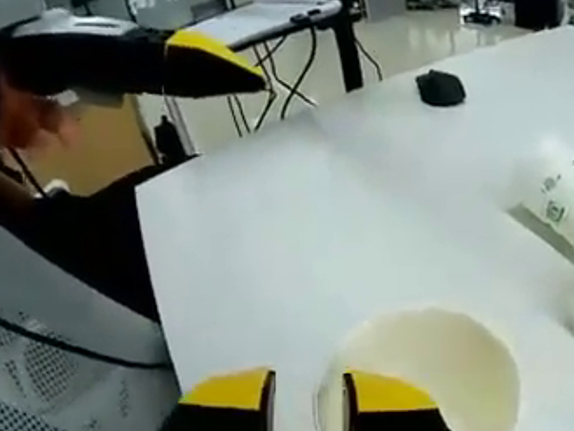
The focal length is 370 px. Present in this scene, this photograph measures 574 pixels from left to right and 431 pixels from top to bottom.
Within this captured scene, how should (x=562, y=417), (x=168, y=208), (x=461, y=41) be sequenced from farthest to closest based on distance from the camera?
(x=461, y=41), (x=168, y=208), (x=562, y=417)

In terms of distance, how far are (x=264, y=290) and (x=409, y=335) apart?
0.17 metres

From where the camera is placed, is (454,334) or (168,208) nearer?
(454,334)

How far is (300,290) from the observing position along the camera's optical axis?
279 mm

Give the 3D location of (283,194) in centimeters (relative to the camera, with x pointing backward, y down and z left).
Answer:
(-38.5, -2.2, 0.4)

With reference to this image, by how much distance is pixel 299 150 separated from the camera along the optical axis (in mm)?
451

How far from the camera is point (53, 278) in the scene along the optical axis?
0.22m

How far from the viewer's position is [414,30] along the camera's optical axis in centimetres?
358.7

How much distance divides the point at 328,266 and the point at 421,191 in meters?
0.12

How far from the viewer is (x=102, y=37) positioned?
0.453 ft

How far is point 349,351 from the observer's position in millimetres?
128

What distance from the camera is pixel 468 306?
0.751ft

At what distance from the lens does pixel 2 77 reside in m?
0.14

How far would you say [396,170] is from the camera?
37.2 cm

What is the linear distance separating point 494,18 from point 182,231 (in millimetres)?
4731

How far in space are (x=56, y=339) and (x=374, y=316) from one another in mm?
211

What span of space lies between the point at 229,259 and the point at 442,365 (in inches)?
9.18

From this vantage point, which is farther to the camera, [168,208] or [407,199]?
[168,208]

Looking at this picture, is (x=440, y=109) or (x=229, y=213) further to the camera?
(x=440, y=109)

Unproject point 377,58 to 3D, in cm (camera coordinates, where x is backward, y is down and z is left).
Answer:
(-296.9, -138.2, -79.4)

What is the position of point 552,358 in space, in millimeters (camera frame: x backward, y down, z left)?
(-177, 94, -166)

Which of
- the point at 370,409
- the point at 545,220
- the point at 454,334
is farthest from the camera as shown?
the point at 545,220

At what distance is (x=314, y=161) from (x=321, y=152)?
0.02m
